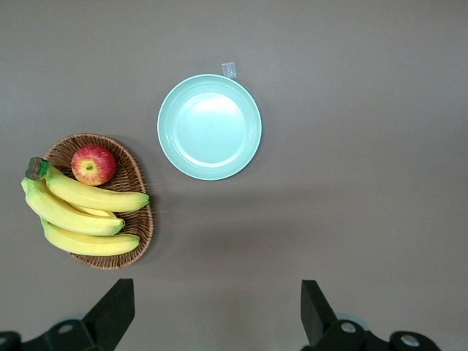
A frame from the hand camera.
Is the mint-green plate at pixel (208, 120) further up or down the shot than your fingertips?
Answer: up
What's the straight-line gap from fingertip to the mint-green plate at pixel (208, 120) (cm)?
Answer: around 42.4 cm
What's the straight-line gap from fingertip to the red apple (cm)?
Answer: around 43.3 cm
